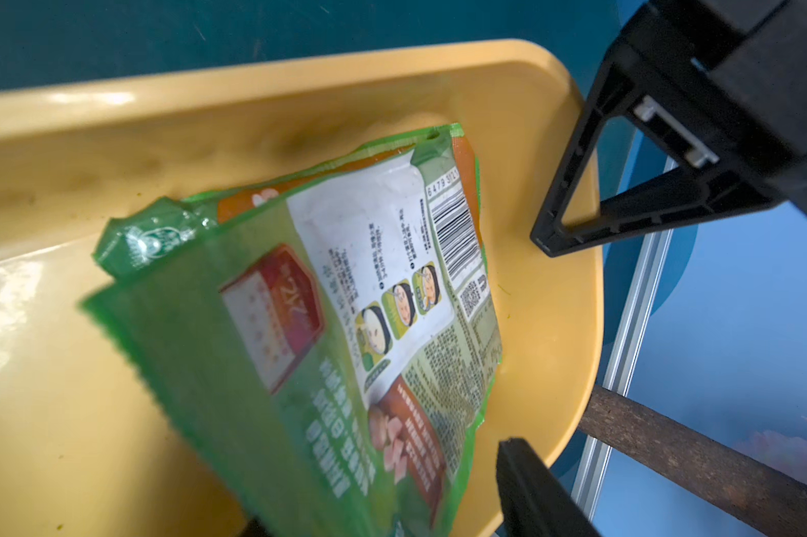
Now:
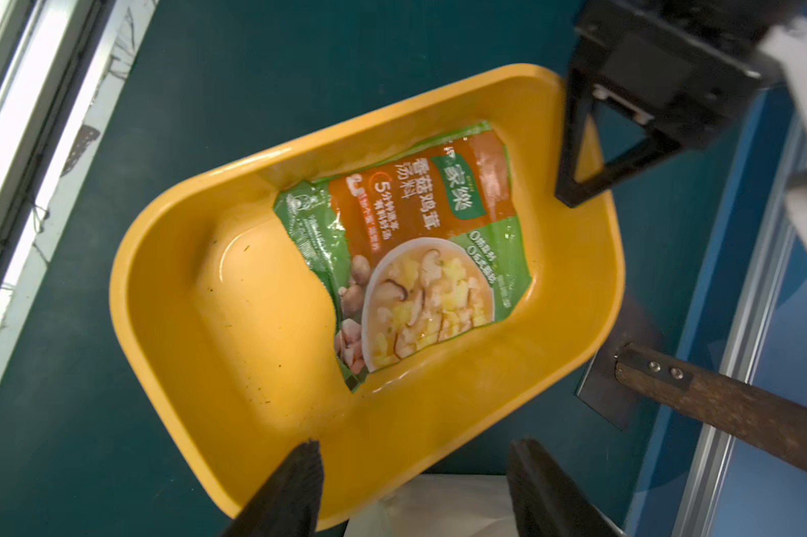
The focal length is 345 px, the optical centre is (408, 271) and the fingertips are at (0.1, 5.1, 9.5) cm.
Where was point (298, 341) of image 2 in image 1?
[105, 471]
